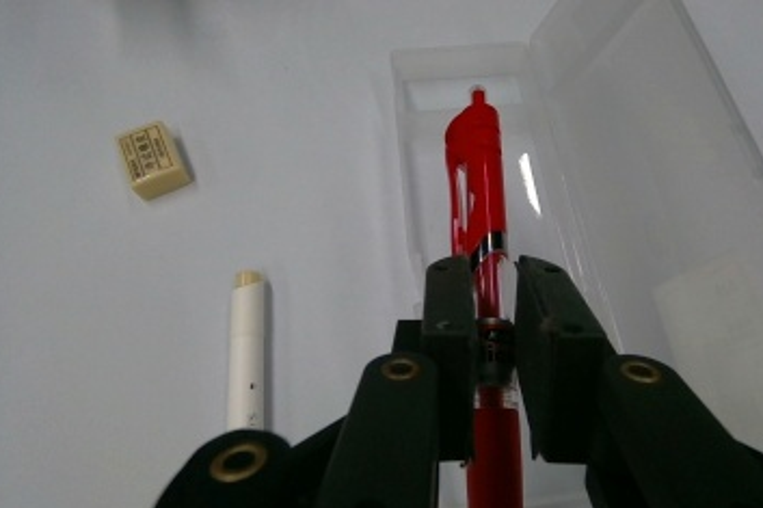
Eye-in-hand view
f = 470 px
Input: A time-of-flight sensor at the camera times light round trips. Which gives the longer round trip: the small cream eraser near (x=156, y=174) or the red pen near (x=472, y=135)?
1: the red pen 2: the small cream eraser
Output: 2: the small cream eraser
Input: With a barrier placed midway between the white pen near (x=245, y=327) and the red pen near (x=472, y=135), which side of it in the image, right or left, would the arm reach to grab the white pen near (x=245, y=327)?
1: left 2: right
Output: 1: left
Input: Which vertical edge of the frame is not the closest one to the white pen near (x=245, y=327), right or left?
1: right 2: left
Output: 1: right
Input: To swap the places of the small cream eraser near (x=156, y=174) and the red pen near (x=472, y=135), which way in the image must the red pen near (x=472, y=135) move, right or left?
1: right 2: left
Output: 2: left
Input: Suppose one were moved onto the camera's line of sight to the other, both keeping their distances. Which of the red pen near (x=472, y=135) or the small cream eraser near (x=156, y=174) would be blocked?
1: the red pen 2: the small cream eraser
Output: 2: the small cream eraser
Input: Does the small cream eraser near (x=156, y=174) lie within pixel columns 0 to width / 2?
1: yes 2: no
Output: 1: yes
